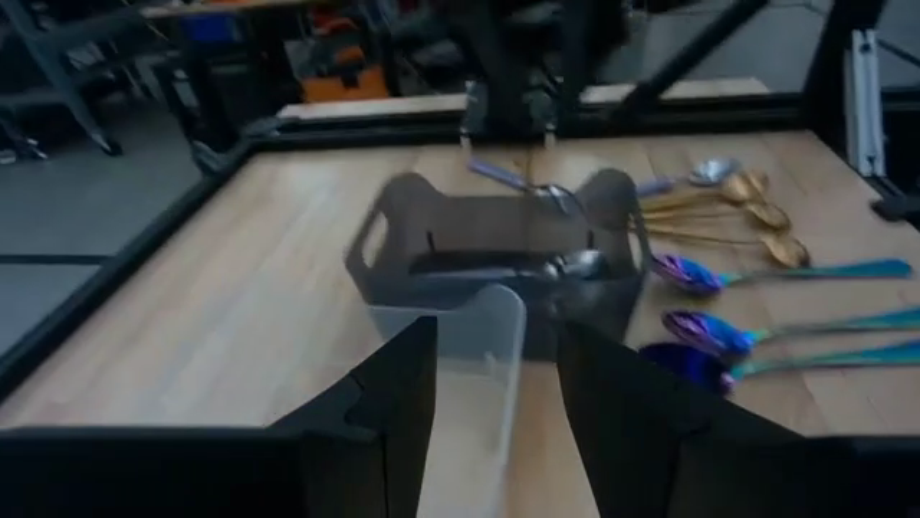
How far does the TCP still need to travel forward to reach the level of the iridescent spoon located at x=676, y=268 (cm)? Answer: approximately 23.4 cm
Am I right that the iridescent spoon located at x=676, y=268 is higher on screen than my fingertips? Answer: yes
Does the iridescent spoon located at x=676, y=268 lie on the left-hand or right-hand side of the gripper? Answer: right
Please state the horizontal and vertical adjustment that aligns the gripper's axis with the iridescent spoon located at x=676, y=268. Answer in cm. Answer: right by 15.1 cm; down by 6.9 cm
